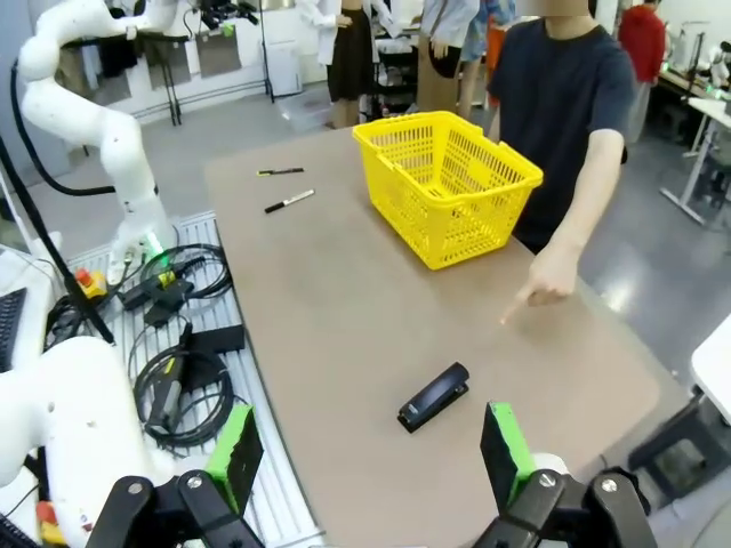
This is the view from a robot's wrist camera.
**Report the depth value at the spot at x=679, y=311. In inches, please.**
75.4 in

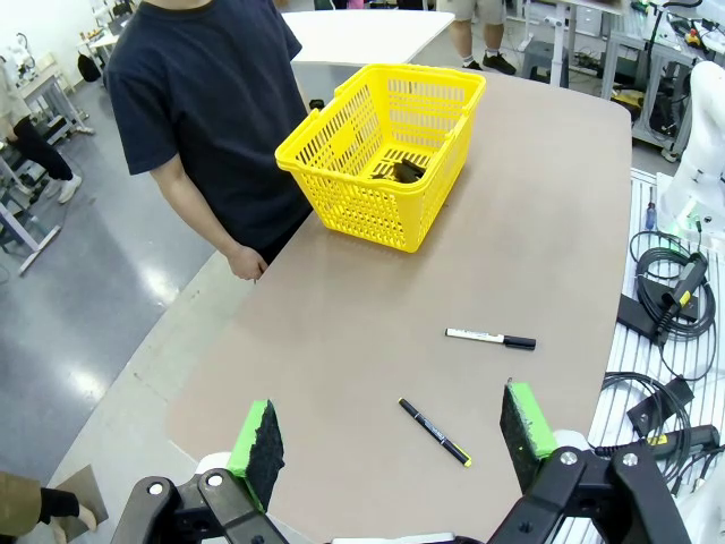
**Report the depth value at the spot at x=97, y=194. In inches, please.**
107.0 in

